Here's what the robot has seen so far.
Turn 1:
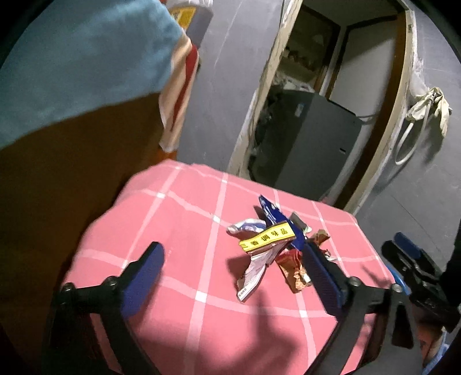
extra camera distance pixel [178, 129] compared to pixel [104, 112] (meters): 0.316
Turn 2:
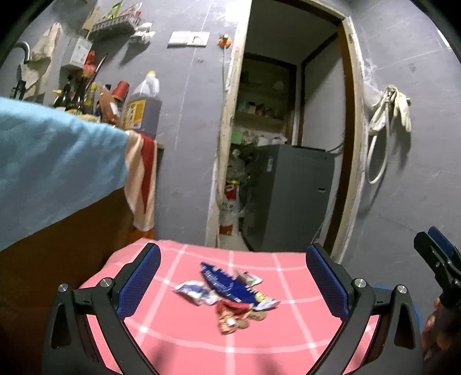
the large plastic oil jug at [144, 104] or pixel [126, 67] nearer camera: large plastic oil jug at [144, 104]
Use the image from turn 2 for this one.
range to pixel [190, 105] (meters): 0.612
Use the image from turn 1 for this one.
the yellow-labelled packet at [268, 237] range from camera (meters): 0.157
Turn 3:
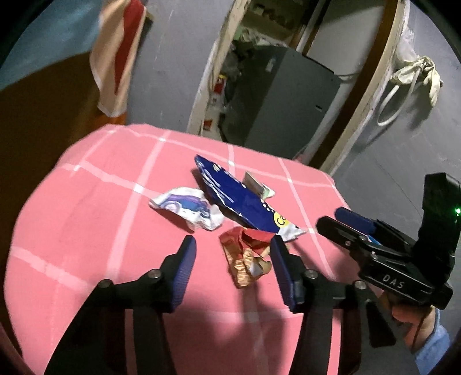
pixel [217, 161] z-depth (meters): 0.251
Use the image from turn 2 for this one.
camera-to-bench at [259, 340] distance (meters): 0.168
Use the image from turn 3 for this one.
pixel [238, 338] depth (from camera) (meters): 0.094
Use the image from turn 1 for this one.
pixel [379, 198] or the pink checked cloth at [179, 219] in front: pink checked cloth at [179, 219]
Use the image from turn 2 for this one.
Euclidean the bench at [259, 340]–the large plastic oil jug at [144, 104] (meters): 0.611
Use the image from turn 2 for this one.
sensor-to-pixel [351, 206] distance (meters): 0.794
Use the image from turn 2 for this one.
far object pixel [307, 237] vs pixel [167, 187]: pixel [307, 237]
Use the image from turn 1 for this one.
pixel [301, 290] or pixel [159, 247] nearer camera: pixel [159, 247]
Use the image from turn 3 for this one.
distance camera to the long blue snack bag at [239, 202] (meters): 0.186
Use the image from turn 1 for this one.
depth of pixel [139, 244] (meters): 0.135
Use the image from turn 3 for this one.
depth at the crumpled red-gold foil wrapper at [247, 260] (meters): 0.129
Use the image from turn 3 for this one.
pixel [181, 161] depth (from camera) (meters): 0.211
